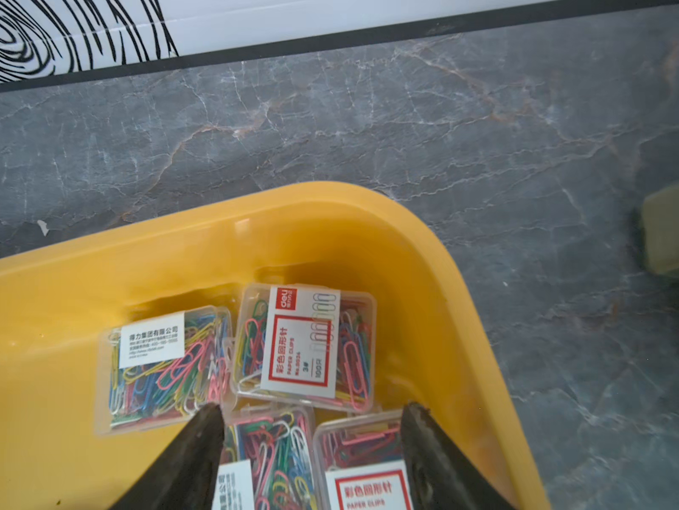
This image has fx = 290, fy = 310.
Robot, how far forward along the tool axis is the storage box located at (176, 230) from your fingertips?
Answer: Something like 3.9 centimeters.
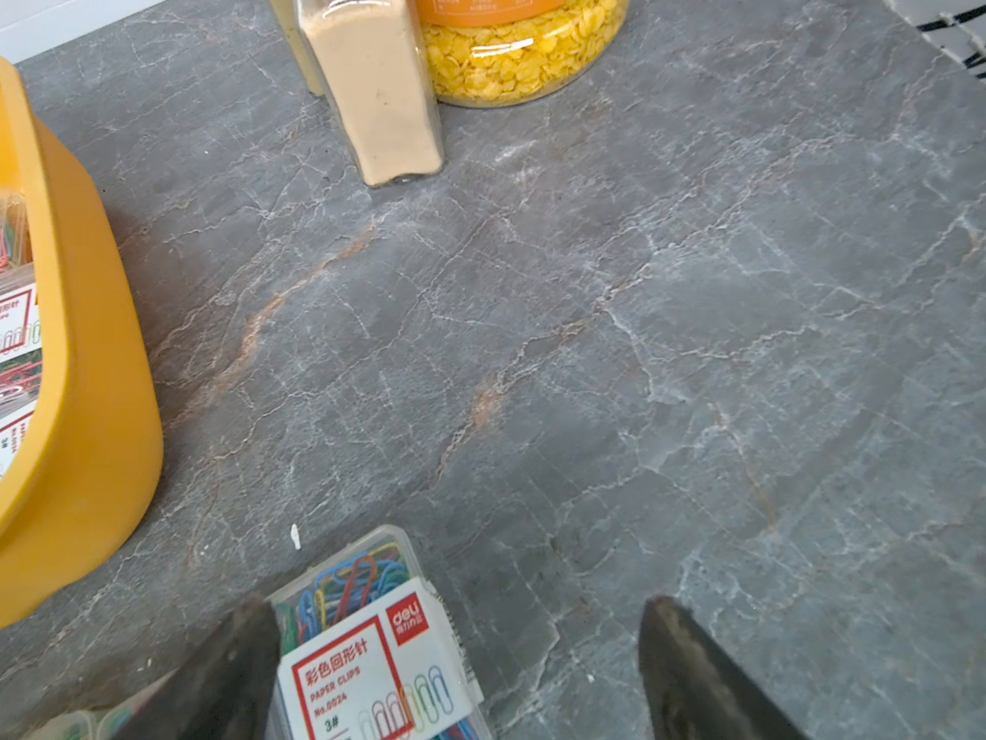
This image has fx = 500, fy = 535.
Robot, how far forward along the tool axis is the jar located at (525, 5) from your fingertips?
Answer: Something like 18.8 centimeters.
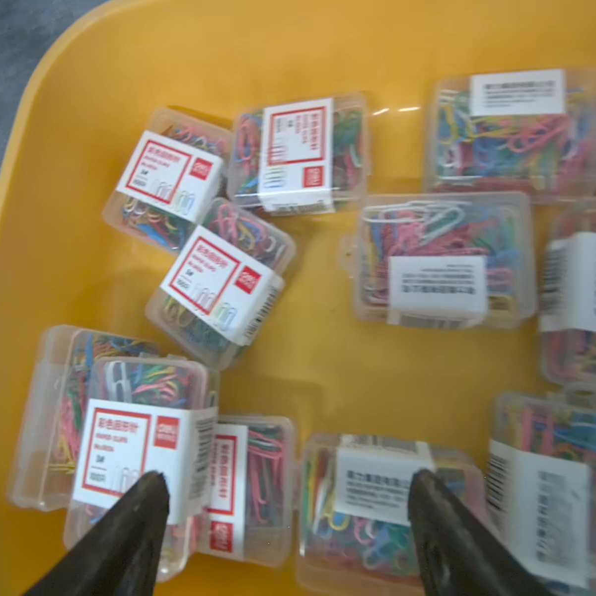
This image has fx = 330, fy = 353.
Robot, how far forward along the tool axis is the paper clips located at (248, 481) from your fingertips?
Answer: Something like 2.9 centimeters.
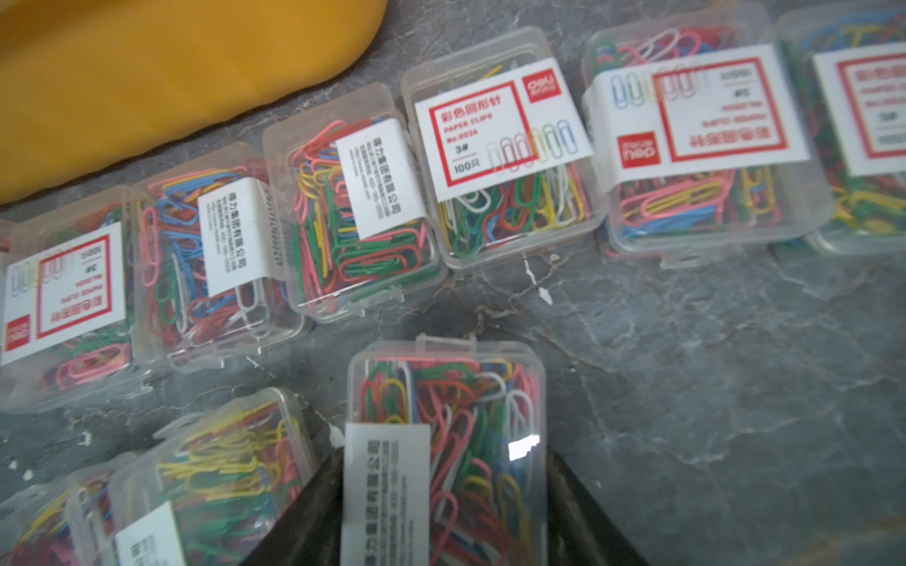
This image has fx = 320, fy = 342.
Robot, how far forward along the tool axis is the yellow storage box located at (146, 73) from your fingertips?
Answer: Something like 6.5 centimeters.
